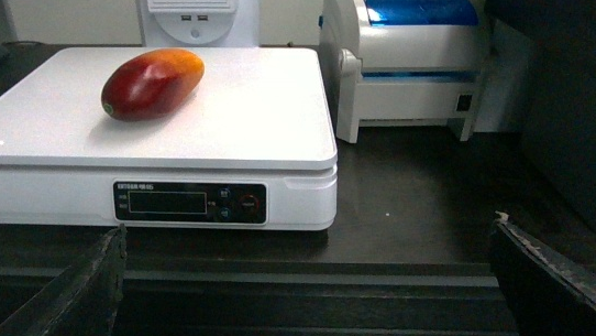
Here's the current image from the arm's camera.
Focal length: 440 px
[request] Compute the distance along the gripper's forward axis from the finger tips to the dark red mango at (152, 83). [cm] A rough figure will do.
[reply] To be level with the dark red mango at (152, 83), the gripper must still advance 30 centimetres.
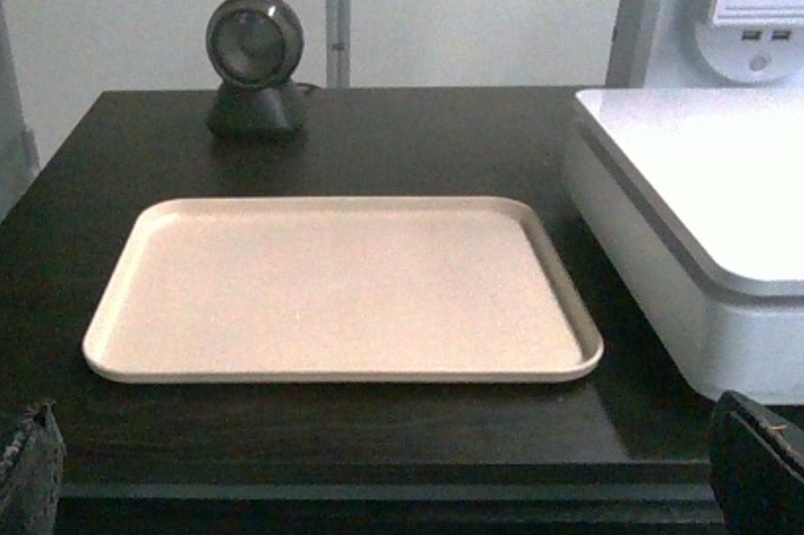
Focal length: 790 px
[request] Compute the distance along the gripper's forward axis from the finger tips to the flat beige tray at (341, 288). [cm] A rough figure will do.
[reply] To be level with the flat beige tray at (341, 288), the gripper must still advance 37 centimetres.
